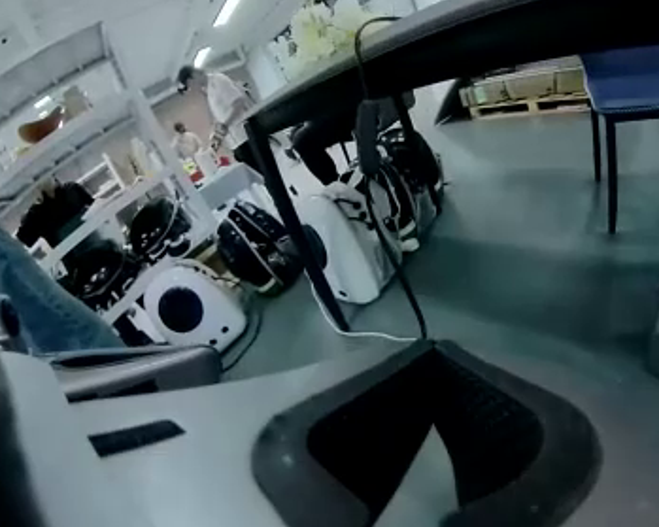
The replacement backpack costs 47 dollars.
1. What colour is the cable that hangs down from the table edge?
Black
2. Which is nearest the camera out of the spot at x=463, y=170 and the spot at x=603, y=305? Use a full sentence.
Measured from the camera, the closer of the spot at x=463, y=170 and the spot at x=603, y=305 is the spot at x=603, y=305.
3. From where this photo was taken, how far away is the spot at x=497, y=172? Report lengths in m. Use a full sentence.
Seen from the camera, the spot at x=497, y=172 lies at a depth of 1.238 m.
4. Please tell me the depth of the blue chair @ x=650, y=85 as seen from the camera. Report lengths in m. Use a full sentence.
The camera is separated from the blue chair @ x=650, y=85 by 0.397 m.
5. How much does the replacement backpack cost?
The replacement backpack costs 47 dollars.
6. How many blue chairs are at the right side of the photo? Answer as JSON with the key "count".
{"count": 1}
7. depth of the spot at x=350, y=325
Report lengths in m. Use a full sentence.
In camera coordinates, the spot at x=350, y=325 has a depth of 1.042 m.
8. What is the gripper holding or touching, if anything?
The gripper doesn't appear to be holding anything.
